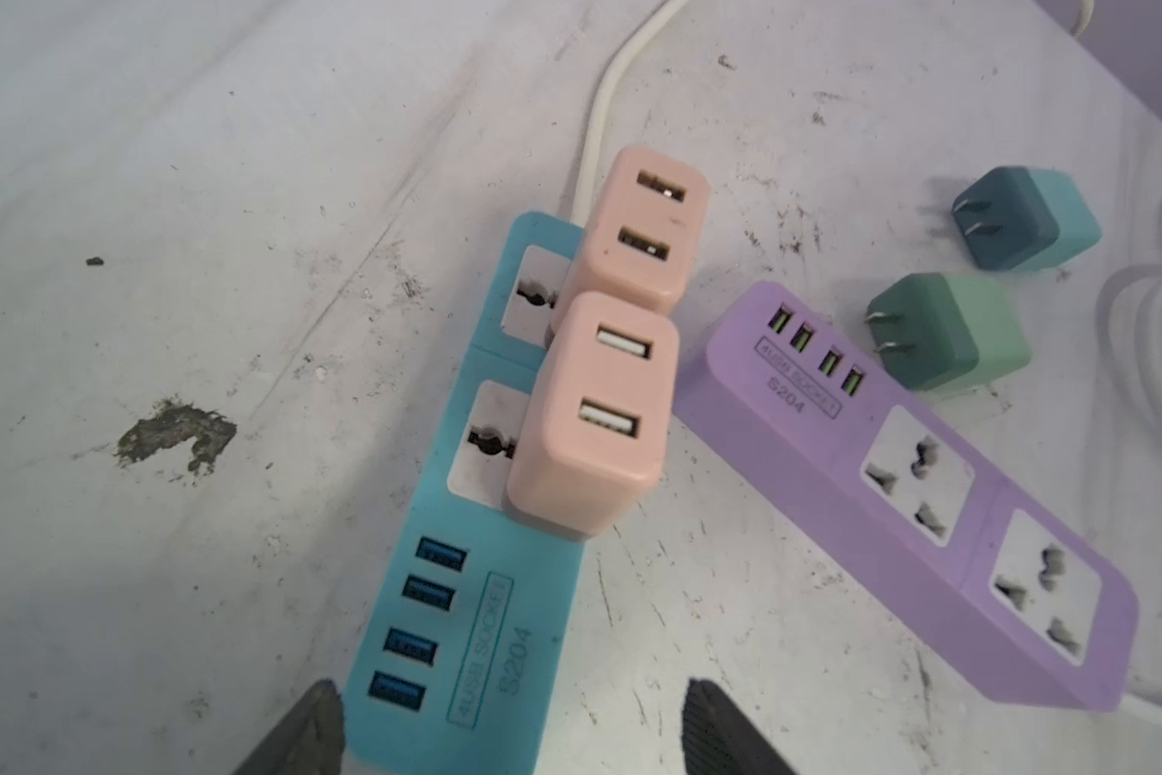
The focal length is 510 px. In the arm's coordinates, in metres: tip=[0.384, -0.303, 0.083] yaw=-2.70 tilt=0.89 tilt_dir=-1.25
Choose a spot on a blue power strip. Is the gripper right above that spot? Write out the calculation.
Blue power strip: at (448, 694)
Spot straight below the gripper: (495, 704)
Gap right in the image ≈ -0.011 m
Gap up in the image ≈ 0.002 m
Image right, in the arm's axes = (cos(yaw), sin(yaw)) = (cos(-2.70), sin(-2.70)) = (-0.904, -0.427)
Image up, in the arm's axes = (-sin(yaw), cos(yaw)) = (0.427, -0.904)
Move = gap right × image right + gap up × image up = -0.011 × (-0.904, -0.427) + 0.002 × (0.427, -0.904) = (0.011, 0.003) m
Goal = tip + move = (0.384, -0.303) + (0.011, 0.003) = (0.395, -0.300) m
Length of the move = √(0.011² + 0.003²) = 0.011 m
Lined up (within 0.02 m)? 0.011 < 0.02, so yes
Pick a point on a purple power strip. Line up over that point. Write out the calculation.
Purple power strip: at (996, 583)
Spot straight below the gripper: (495, 704)
Gap right in the image ≈ 0.162 m
Gap up in the image ≈ 0.030 m
Image right, in the arm's axes = (cos(yaw), sin(yaw)) = (cos(-2.70), sin(-2.70)) = (-0.904, -0.427)
Image up, in the arm's axes = (-sin(yaw), cos(yaw)) = (0.427, -0.904)
Move = gap right × image right + gap up × image up = 0.162 × (-0.904, -0.427) + 0.030 × (0.427, -0.904) = (-0.134, -0.096) m
Goal = tip + move = (0.384, -0.303) + (-0.134, -0.096) = (0.250, -0.399) m
Length of the move = √((-0.134)² + (-0.096)²) = 0.165 m
Lined up before the move (within 0.02 m)? 0.165 ≥ 0.02, so no
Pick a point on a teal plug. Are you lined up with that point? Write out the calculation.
Teal plug: at (1026, 221)
Spot straight below the gripper: (495, 704)
Gap right in the image ≈ 0.244 m
Gap up in the image ≈ 0.182 m
Image right, in the arm's axes = (cos(yaw), sin(yaw)) = (cos(-2.70), sin(-2.70)) = (-0.904, -0.427)
Image up, in the arm's axes = (-sin(yaw), cos(yaw)) = (0.427, -0.904)
Move = gap right × image right + gap up × image up = 0.244 × (-0.904, -0.427) + 0.182 × (0.427, -0.904) = (-0.143, -0.269) m
Goal = tip + move = (0.384, -0.303) + (-0.143, -0.269) = (0.241, -0.572) m
Length of the move = √((-0.143)² + (-0.269)²) = 0.305 m
Lined up (within 0.02 m)? 0.305 ≥ 0.02, so no
